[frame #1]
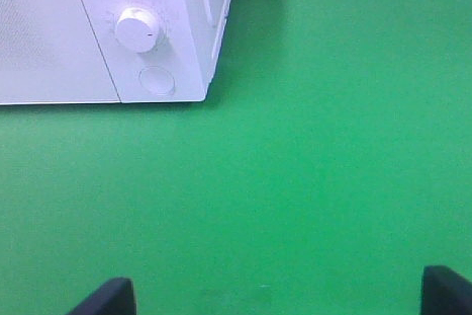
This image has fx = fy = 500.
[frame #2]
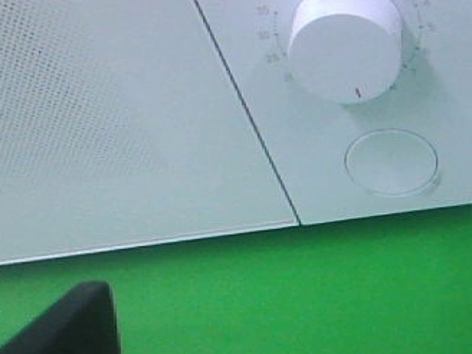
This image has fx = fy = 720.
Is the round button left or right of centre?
right
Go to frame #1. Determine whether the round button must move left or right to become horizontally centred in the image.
right
